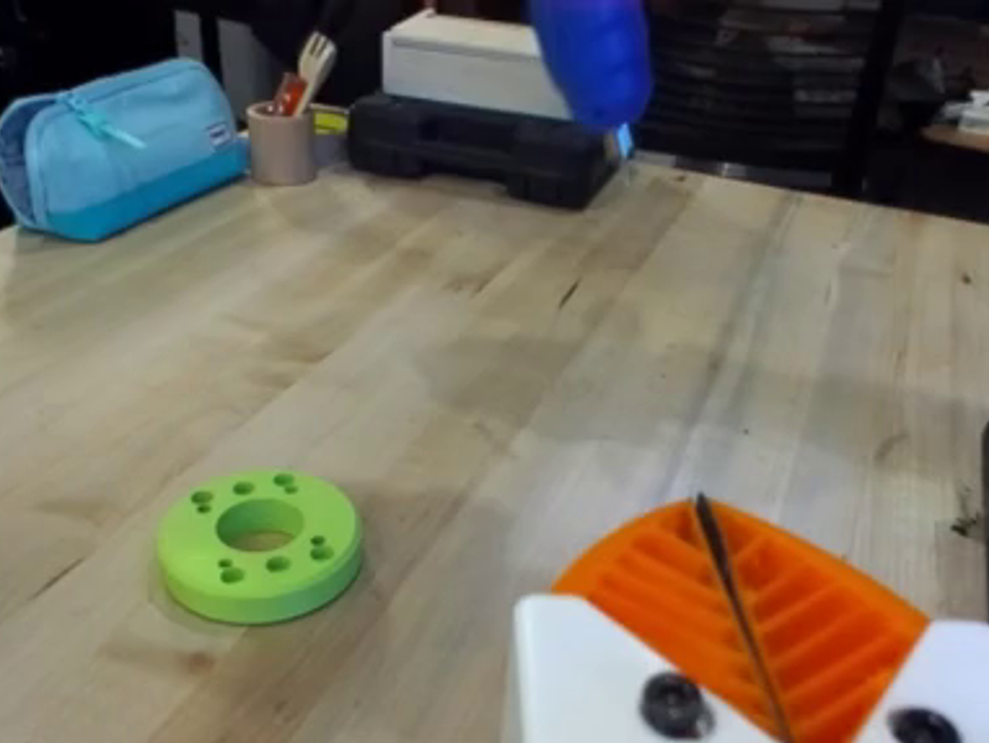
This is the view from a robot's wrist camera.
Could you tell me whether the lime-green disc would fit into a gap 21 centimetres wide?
Yes
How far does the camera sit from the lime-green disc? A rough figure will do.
~43 centimetres
